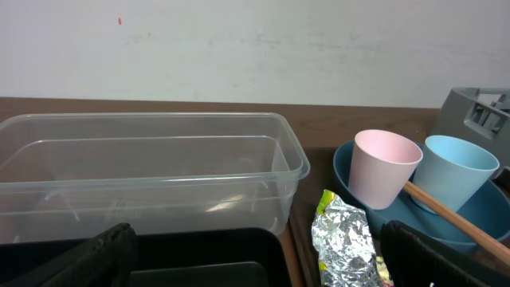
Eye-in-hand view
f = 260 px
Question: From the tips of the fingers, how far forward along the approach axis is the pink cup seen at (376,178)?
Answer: About 17.8 cm, forward only.

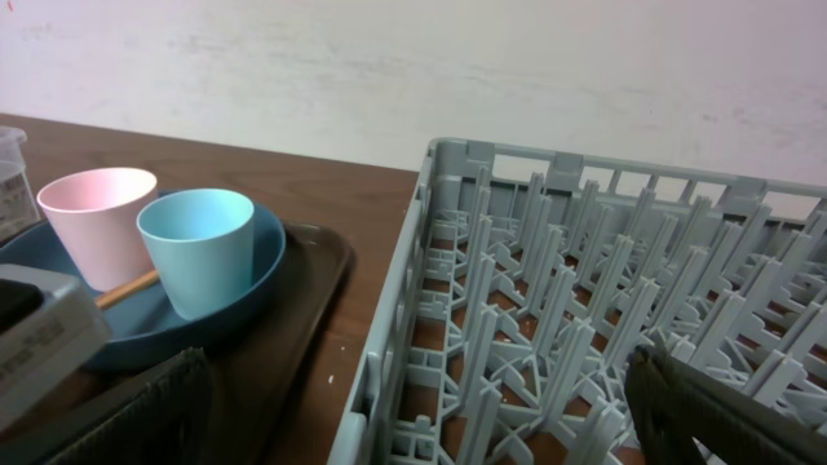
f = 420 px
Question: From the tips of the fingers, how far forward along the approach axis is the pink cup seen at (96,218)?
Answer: About 19.4 cm, forward only.

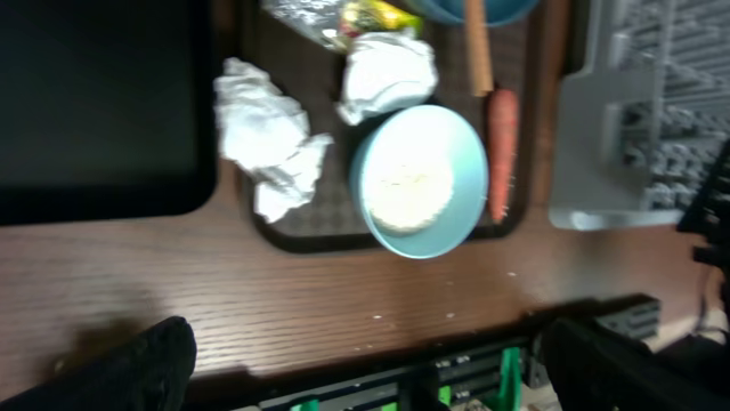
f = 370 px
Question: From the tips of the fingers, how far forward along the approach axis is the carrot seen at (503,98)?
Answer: About 28.7 cm, forward only.

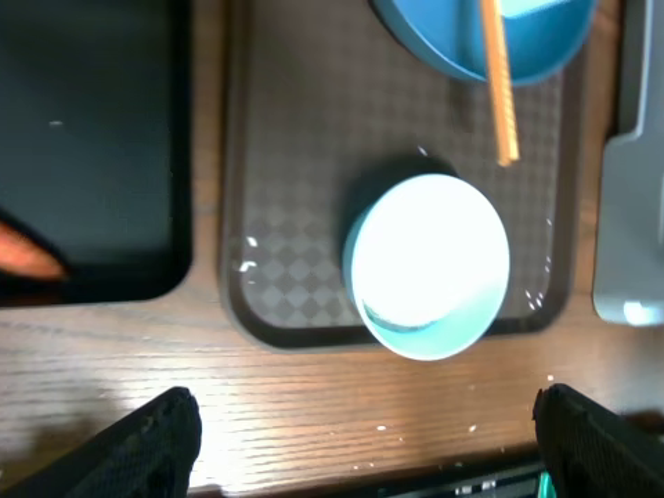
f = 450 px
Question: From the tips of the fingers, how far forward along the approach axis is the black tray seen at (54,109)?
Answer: About 17.3 cm, forward only.

